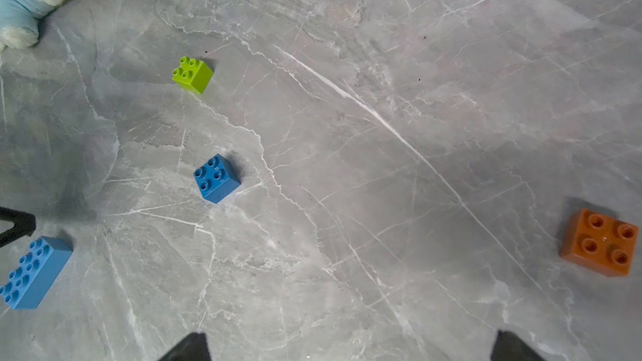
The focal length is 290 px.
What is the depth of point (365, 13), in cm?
33.1
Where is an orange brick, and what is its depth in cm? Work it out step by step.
Location: (599, 242)
Opposite edges: (590, 269), (609, 216)
Size in pixels = √((609 − 590)² + (269 − 216)²) = 56 px
Actual size ≈ 3.5 cm
Distance = focal length × actual size ÷ size in pixels = 290 × 3.5 ÷ 56 = 18.1 cm
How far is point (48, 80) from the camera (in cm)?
46.1
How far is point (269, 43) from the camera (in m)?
0.356
